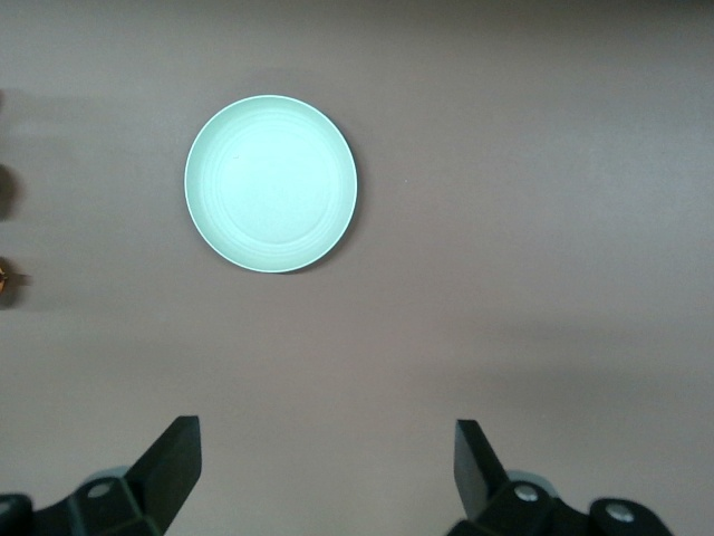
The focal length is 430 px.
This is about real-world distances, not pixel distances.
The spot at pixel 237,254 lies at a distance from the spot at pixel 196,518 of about 41.2 cm.
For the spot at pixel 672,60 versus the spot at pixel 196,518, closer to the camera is the spot at pixel 672,60.
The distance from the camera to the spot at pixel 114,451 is 64.4 cm.
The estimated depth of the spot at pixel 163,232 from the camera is 60.1 cm.
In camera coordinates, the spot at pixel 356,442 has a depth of 62.3 cm.
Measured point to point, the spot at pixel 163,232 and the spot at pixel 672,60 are 70.4 cm apart.
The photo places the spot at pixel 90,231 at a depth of 60.6 cm.
